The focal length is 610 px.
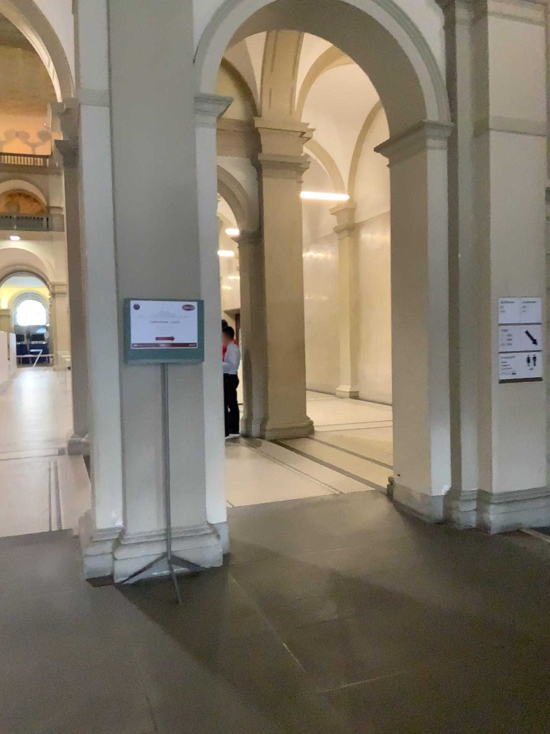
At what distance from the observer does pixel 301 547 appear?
14.4 ft

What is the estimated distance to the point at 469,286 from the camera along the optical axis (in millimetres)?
4867

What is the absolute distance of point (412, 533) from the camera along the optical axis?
465 cm

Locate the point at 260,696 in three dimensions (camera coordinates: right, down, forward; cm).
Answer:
(-6, 146, 265)

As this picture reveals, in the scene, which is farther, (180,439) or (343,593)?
(180,439)

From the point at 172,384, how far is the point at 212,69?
86.8 inches

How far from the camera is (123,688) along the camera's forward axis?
2.72m

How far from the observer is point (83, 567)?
4.04m

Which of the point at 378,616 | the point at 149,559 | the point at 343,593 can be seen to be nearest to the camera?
the point at 378,616

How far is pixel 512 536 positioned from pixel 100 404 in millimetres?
3157

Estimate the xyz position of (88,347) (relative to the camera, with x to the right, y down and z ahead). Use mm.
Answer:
(-1284, -83, 4258)

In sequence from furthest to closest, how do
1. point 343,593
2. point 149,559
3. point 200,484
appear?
1. point 200,484
2. point 149,559
3. point 343,593

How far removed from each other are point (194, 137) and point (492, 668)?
3.57 m

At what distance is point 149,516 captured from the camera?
4.10 metres

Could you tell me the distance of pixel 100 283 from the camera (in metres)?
4.17

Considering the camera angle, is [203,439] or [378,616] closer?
[378,616]

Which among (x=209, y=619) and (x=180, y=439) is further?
(x=180, y=439)

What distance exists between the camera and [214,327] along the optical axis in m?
4.26

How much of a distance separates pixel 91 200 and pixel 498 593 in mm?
3557

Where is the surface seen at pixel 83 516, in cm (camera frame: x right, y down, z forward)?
(-149, 123, 480)

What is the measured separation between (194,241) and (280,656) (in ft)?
8.56

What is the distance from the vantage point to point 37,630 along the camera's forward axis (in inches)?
128

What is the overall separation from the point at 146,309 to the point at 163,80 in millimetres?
1535
